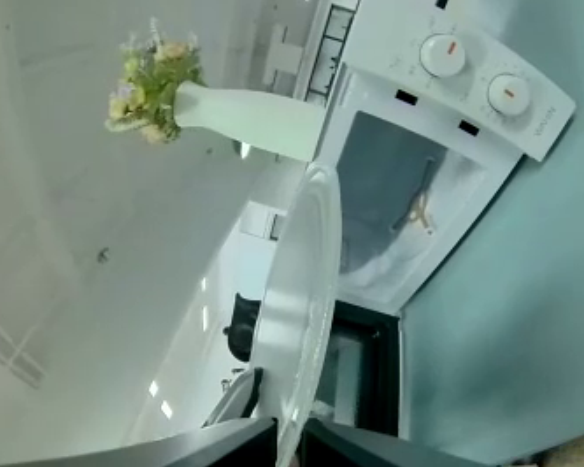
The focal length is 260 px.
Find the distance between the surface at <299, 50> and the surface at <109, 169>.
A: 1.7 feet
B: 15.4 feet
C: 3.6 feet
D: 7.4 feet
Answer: B
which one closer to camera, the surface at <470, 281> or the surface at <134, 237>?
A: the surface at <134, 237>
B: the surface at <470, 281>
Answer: B
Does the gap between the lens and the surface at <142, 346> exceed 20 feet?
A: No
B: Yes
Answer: A
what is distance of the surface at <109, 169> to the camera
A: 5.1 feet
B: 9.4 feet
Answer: B
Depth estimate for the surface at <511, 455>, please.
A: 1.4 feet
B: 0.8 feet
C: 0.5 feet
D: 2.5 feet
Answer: C
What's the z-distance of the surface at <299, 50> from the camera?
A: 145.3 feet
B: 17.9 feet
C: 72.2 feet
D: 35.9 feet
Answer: B
